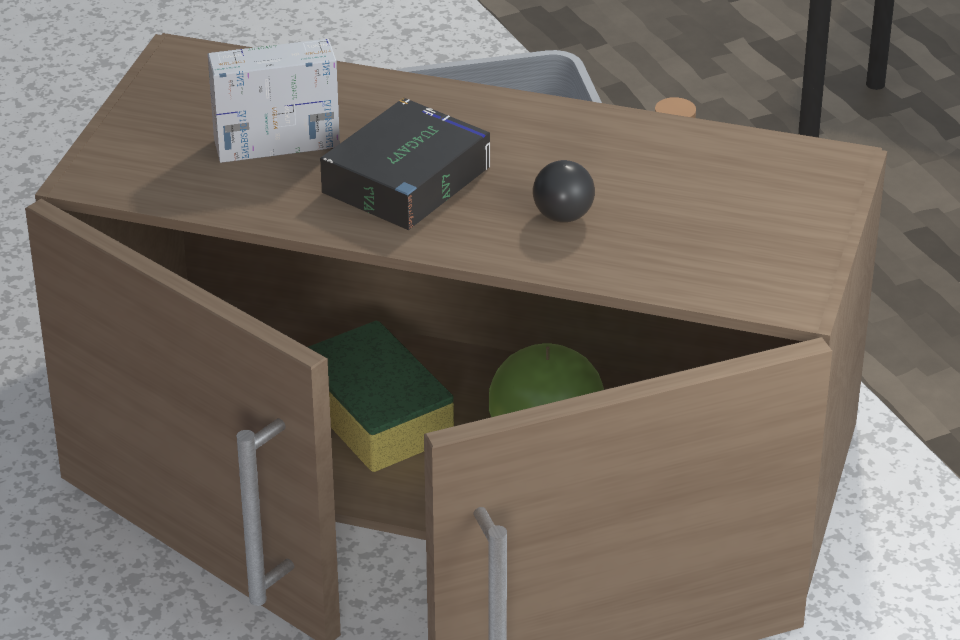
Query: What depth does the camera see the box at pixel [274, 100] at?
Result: about 1.70 m
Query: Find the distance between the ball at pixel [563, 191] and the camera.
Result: about 1.63 m
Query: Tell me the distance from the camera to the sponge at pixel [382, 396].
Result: about 1.82 m
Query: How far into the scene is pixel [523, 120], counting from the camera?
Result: about 1.76 m
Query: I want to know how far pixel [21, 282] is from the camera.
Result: about 2.00 m
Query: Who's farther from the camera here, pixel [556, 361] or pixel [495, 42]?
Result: pixel [495, 42]
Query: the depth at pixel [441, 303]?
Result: about 1.91 m
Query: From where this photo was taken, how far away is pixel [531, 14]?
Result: about 4.02 m
